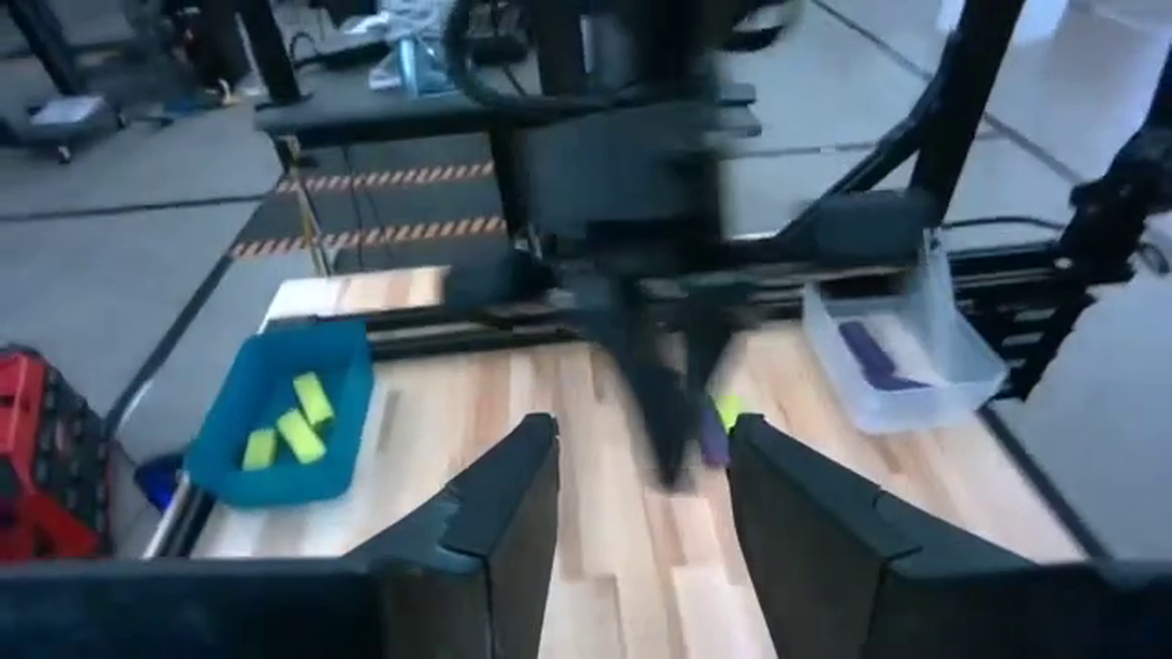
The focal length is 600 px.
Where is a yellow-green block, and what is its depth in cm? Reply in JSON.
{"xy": [306, 385], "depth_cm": 63.1}
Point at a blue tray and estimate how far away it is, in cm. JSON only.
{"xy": [323, 348], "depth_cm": 64.0}
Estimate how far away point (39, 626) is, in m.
0.04
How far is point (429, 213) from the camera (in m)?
2.49
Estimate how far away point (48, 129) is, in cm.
342.4
